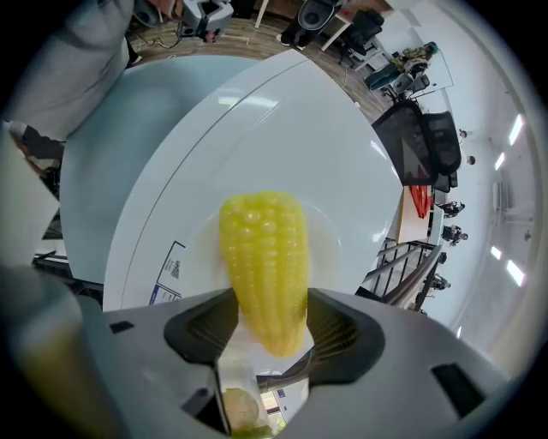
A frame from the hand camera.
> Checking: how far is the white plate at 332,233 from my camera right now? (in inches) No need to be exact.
Depth: 6in.
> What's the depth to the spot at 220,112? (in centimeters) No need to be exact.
The depth is 10cm.
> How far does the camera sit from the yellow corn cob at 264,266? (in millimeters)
Somewhere near 78mm.
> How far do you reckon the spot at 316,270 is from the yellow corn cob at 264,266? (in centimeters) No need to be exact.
About 10cm apart.
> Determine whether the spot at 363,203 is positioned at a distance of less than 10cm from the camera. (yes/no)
No
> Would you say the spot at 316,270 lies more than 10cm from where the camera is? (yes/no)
Yes
